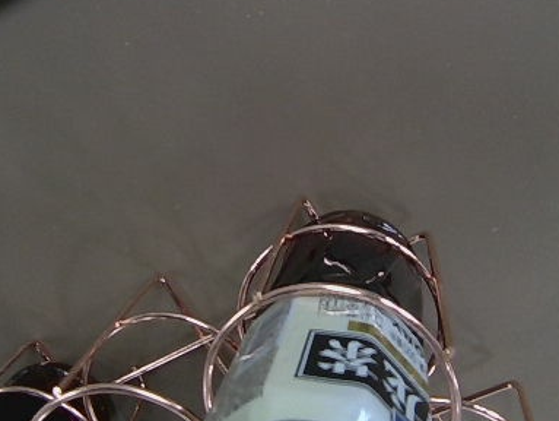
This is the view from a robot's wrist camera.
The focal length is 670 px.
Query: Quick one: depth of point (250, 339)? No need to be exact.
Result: 23 centimeters
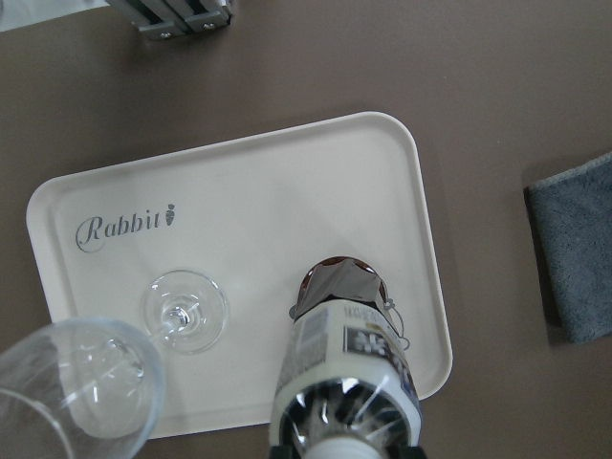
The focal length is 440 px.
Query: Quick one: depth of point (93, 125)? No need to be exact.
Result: 35 centimeters
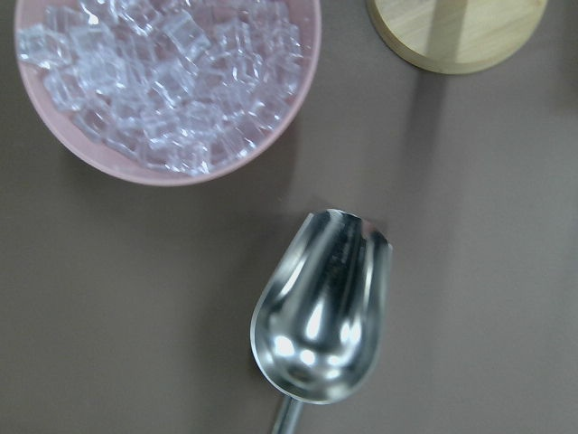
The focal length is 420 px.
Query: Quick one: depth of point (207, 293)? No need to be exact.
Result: 36 centimeters
